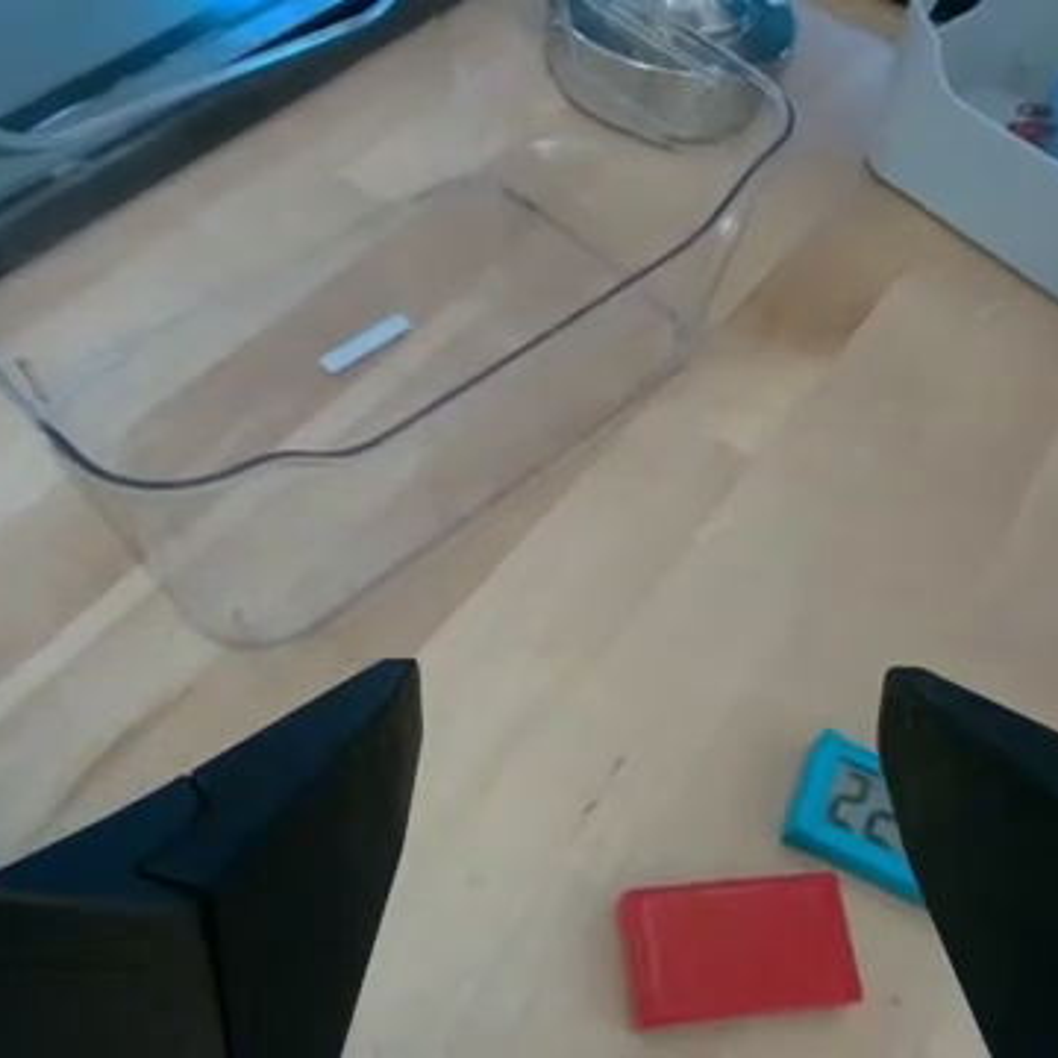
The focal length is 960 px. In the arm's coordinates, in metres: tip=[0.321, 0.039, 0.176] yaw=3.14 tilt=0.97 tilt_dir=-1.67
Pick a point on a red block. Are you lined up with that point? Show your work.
Red block: pixel (742, 947)
Spot straight below the gripper: (506, 992)
Gap right in the picture ≈ 0.062 m
Gap up in the picture ≈ 0.009 m
Picture right, in the arm's axes = (cos(yaw), sin(yaw)) = (cos(3.14), sin(3.14)) = (-1.000, 0.002)
Picture up, in the arm's axes = (-sin(yaw), cos(yaw)) = (-0.002, -1.000)
Move = gap right · picture right + gap up · picture up = 0.062 · (-1.000, 0.002) + 0.009 · (-0.002, -1.000) = (-0.062, -0.009) m
Target = tip + move = (0.321, 0.039) + (-0.062, -0.009) = (0.259, 0.030) m
Distance to move = √((-0.062)² + (-0.009)²) = 0.063 m
Lined up (within 0.02 m)? 0.063 ≥ 0.02, so no
